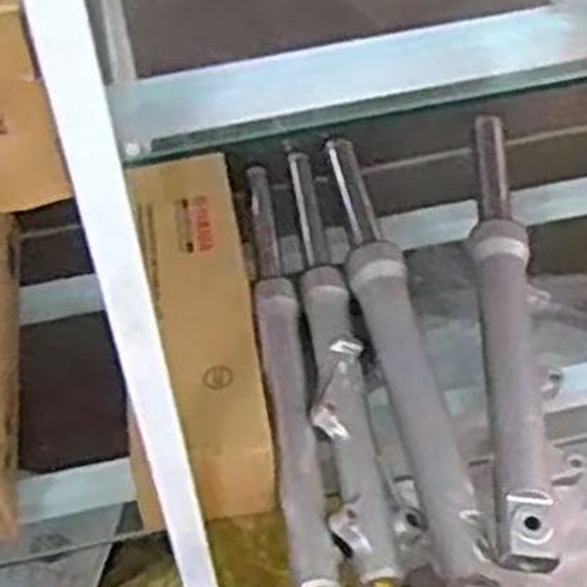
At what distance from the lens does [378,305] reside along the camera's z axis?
0.909 metres

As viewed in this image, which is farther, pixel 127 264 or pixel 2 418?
pixel 2 418

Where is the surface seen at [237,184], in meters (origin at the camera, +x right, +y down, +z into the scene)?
(-0.053, -0.102, 1.000)

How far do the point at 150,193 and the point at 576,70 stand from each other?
427mm

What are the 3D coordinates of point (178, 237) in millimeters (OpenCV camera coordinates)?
(-99, -49, 928)

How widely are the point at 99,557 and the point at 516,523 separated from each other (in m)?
0.562

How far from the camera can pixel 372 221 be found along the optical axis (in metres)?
0.972

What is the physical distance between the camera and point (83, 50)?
0.492 metres

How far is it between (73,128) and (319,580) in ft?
1.252

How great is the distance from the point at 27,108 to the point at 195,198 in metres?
0.437

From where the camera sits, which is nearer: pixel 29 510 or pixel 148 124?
pixel 148 124

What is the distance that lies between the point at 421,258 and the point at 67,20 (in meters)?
0.717

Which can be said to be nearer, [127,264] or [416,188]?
[127,264]

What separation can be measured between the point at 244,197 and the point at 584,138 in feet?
1.185

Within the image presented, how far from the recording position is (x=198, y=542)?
2.585ft

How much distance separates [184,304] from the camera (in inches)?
33.93

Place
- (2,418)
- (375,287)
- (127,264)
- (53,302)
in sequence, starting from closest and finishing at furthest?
(127,264) < (2,418) < (375,287) < (53,302)

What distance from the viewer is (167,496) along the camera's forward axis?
0.739 meters

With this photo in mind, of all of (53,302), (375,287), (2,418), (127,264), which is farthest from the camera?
(53,302)

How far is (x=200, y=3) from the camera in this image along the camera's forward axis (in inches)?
36.41

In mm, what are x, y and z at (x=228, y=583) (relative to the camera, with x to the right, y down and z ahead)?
(-63, 279, 1041)

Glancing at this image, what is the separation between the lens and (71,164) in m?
0.527

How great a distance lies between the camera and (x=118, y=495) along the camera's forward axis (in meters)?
0.902
